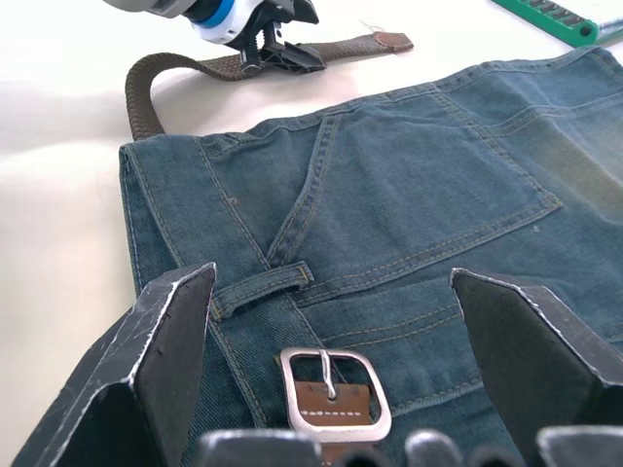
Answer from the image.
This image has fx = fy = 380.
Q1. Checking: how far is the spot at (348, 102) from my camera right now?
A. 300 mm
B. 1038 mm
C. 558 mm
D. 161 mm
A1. A

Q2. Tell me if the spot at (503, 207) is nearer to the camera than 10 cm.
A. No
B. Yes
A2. A

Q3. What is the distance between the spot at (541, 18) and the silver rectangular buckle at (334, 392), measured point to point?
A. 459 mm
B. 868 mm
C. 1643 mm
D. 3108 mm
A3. A

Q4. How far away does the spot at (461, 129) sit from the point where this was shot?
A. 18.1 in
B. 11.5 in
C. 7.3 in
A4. B

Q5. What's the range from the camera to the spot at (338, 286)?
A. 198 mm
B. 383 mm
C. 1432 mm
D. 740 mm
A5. A

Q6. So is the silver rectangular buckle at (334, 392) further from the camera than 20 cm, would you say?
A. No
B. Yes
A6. A

